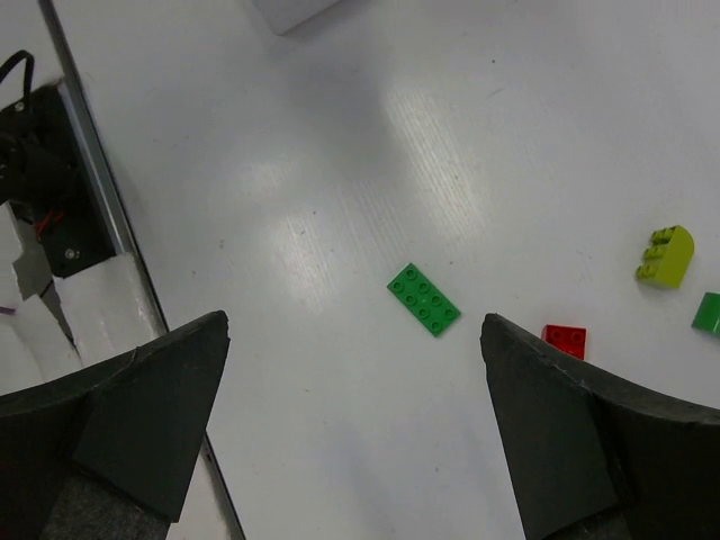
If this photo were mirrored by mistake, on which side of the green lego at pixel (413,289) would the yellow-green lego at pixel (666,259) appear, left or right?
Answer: left
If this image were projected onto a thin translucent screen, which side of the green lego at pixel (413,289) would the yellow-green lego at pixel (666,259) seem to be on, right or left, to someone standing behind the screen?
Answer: left
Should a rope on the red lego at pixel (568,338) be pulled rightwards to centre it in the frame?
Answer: no
